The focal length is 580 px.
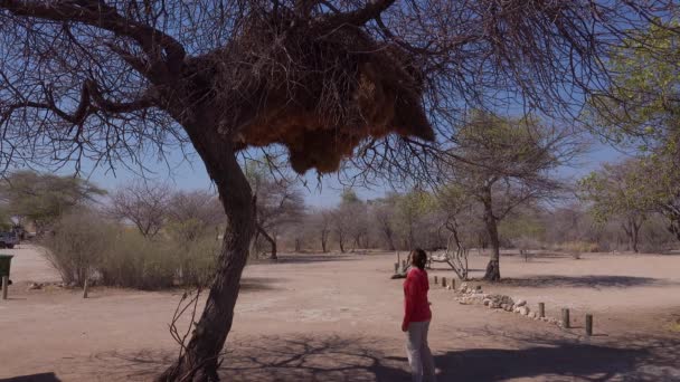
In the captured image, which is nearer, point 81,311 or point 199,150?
point 199,150

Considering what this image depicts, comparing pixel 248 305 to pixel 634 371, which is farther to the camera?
pixel 248 305

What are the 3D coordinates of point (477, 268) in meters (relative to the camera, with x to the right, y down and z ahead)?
(7.88, 4.47, 33.09)

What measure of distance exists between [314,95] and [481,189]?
16.3 meters

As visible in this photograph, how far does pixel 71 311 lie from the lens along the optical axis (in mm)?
14383

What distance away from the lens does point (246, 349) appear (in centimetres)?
927

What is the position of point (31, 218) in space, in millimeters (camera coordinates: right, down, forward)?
(-26606, 2366, 49688)

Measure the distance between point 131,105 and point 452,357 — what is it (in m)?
5.73

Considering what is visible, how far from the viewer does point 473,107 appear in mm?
6719

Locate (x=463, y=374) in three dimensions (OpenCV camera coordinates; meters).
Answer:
(1.67, 2.49, 7.78)

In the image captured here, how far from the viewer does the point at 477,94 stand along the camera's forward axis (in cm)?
643

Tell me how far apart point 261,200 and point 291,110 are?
39.4 metres

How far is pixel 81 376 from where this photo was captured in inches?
285

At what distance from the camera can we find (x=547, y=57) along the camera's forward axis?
5297mm

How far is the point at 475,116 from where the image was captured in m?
8.75

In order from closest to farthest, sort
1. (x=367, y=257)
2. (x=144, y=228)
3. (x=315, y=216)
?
(x=144, y=228) → (x=367, y=257) → (x=315, y=216)

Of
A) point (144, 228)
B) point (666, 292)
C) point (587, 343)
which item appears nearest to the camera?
point (587, 343)

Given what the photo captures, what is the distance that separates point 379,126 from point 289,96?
3.16 feet

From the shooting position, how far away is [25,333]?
1073cm

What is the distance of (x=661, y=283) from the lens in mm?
23188

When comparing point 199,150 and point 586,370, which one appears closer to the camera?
point 199,150

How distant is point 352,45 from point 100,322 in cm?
939

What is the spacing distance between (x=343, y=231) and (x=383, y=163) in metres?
57.6
